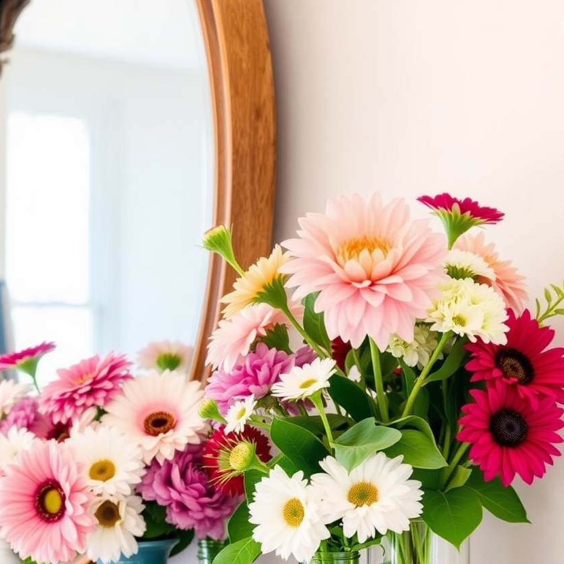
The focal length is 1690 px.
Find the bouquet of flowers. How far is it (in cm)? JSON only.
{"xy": [380, 403], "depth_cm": 127.0}
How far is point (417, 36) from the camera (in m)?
1.453
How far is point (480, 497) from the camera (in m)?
1.301
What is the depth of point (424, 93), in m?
1.448
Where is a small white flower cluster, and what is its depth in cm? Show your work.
Position in the image: (334, 502)
Opposite edges: (251, 520), (421, 488)
Size in the image = sqrt((421 - 251)^2 + (520 - 488)^2) = 173 px
True size: about 12.5 cm
Depth = focal length * true size / size in the image = 1690 * 12.5 / 173 = 122.1 cm
